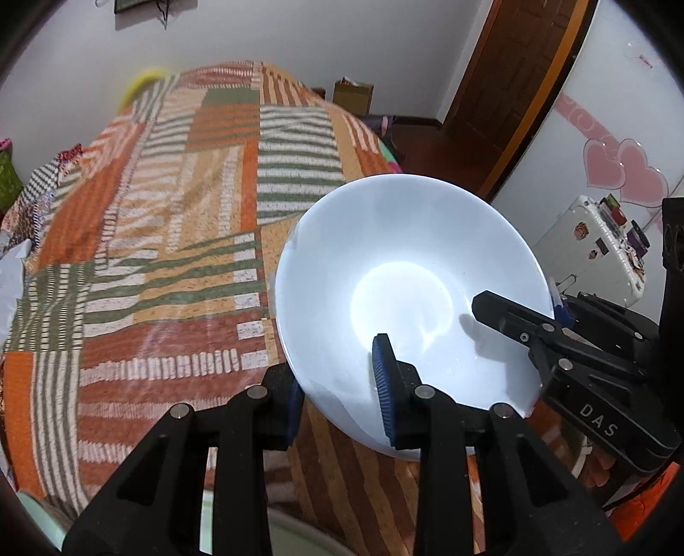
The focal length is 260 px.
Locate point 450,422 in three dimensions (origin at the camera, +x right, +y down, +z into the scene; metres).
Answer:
(0.030, 0.041, 0.060)

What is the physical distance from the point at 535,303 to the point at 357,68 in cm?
171.1

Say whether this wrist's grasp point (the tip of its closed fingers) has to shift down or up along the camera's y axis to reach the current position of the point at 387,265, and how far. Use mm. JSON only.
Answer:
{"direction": "up", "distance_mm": 41}

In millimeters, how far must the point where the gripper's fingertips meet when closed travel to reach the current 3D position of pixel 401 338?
38

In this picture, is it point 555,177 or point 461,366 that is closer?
point 461,366

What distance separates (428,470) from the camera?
0.153 feet

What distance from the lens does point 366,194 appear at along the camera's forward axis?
0.139 m

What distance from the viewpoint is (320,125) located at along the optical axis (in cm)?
38.0

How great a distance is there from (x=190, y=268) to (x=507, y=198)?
1.338m

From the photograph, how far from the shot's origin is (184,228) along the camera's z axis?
26.1 cm

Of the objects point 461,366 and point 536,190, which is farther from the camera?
point 536,190

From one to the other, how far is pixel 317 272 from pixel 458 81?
2259 mm

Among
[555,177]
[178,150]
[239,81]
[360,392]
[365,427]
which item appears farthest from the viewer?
[555,177]

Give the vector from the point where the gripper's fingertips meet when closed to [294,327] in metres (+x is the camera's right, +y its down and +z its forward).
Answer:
(-0.019, -0.014, -0.027)

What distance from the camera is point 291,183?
321 millimetres

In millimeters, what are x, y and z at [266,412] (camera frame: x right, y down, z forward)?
(-24, 42, 71)

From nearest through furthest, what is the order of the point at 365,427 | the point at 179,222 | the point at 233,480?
the point at 233,480 → the point at 365,427 → the point at 179,222

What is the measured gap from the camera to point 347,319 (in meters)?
0.141

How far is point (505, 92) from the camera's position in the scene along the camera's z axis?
1215 millimetres

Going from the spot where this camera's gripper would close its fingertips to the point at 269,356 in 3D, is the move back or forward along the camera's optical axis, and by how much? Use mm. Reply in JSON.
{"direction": "forward", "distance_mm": 46}

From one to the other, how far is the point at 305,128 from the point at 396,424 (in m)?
0.413

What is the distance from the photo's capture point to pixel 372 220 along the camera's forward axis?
0.147 meters

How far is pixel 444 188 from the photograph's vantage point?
0.145m

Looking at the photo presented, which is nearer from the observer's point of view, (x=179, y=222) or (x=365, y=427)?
(x=365, y=427)

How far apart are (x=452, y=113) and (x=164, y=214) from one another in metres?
2.227

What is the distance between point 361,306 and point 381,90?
1.862m

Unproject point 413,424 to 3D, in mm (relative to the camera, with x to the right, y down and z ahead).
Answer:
(21, 44, 67)
